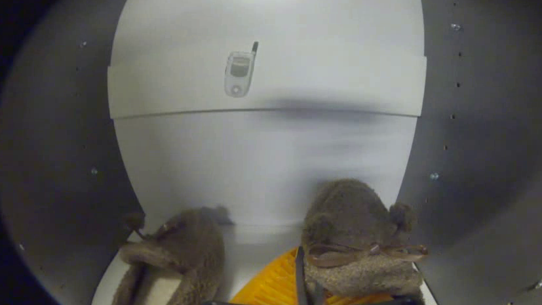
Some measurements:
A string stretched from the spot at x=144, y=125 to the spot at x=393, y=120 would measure 10.9 in.
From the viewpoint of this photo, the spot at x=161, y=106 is 8.3 in away.
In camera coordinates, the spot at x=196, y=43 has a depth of 7.1 in.
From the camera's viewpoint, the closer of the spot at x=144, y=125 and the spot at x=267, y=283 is the spot at x=267, y=283.
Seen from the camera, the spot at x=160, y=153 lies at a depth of 9.2 in.
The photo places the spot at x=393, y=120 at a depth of 7.6 in.
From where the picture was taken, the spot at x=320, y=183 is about 9.2 in away.
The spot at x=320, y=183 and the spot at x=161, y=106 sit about 8.0 in from each other.
